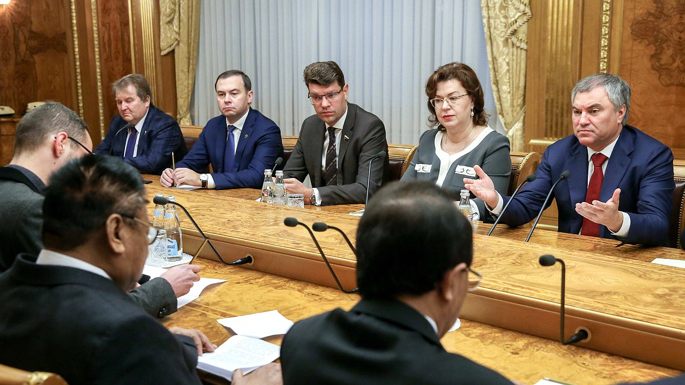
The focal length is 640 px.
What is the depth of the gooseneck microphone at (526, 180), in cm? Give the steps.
Opposite edges: (534, 174), (487, 234)
Physical span parallel to the image plane ~ 29.9 cm
Apparent span = sqrt((534 - 487)**2 + (234 - 174)**2) = 76 px
Depth = focal length * physical span / apparent span = 640 * 29.9 / 76 = 251.8 cm
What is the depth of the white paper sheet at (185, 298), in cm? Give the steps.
Opposite edges: (144, 266), (227, 281)
Physical span parallel to the image plane ~ 26.8 cm
Apparent span = sqrt((227 - 144)**2 + (281 - 266)**2) = 84 px
Depth = focal length * physical span / apparent span = 640 * 26.8 / 84 = 204.2 cm
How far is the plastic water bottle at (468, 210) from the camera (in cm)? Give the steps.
Opposite edges: (463, 189), (473, 231)
Physical span parallel to the image plane ~ 17.0 cm
Apparent span = sqrt((473 - 463)**2 + (231 - 189)**2) = 43 px
Depth = focal length * physical span / apparent span = 640 * 17.0 / 43 = 253.0 cm
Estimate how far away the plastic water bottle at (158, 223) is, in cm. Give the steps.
Opposite edges: (161, 193), (157, 264)
Physical span parallel to the image plane ~ 26.3 cm
Apparent span = sqrt((161 - 157)**2 + (264 - 193)**2) = 71 px
Depth = focal length * physical span / apparent span = 640 * 26.3 / 71 = 237.1 cm
